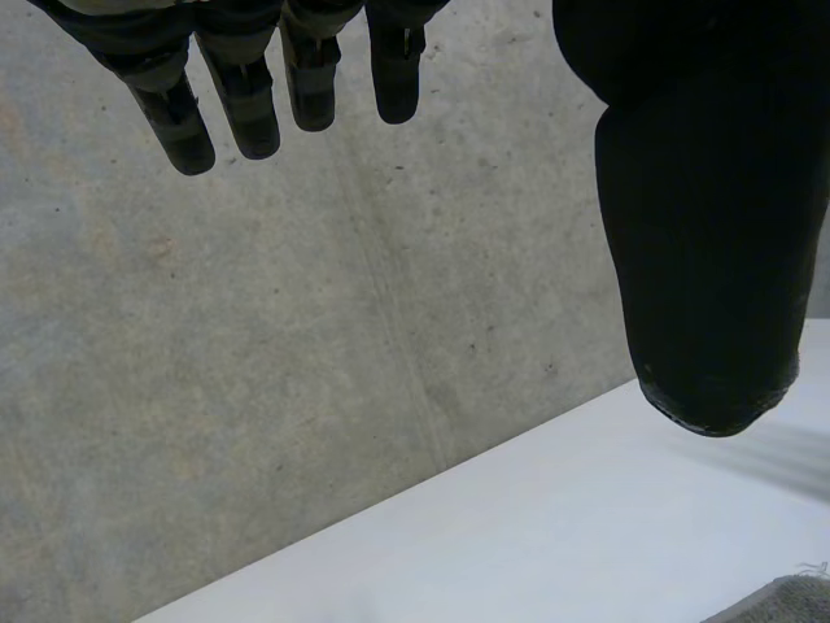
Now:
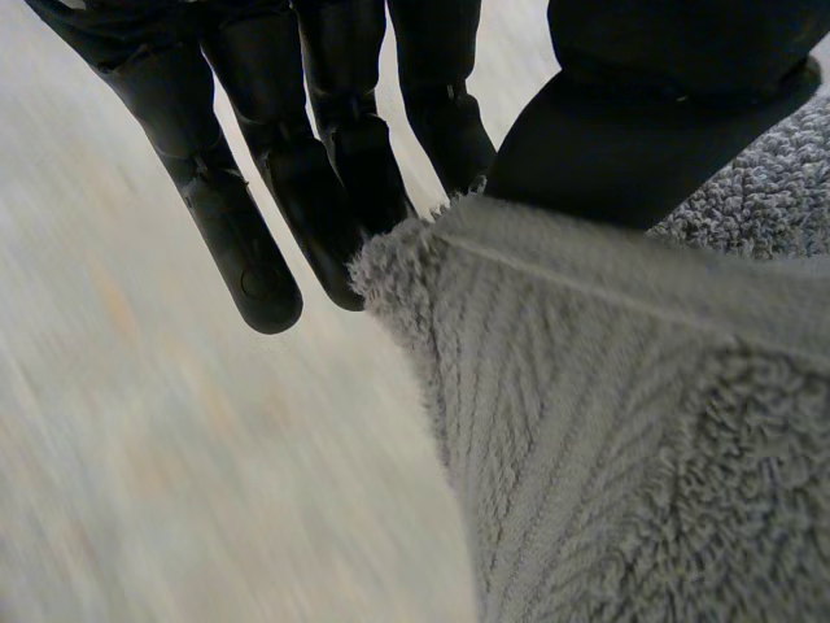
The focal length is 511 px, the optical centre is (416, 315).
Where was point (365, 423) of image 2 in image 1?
[245, 290]
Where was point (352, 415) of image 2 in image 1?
[234, 281]
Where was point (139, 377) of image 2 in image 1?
[28, 199]
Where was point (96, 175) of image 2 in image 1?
out of view
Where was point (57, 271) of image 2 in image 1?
out of view
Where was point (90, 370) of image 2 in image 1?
out of view
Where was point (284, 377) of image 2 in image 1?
[177, 232]
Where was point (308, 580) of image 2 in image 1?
[168, 410]
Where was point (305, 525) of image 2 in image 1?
[174, 364]
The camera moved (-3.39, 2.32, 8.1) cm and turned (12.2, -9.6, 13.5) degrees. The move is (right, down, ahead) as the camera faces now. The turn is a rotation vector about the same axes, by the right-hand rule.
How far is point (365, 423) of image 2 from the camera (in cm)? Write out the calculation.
Match in image 1: (245, 290)
Lens distortion: small
With the camera's turn undone = (245, 290) rotated by (-12.2, 9.6, -13.5) degrees = (345, 428)
Disparity in x = 345 - 365 = -20 px
Pixels from centre = 345 - 416 = -71 px
Depth = (focal length * move right - pixels from centre * move ahead) / disparity = (511 * (-3.39) - (-71) * 8.1) / (-20) = (-1732.29 - (-575.1)) / (-20) = -1157.19 / (-20) = 57.9 cm
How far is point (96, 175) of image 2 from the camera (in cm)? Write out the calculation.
Match in image 1: out of view, so can't triangulate
Depth ≈ 60.5 cm
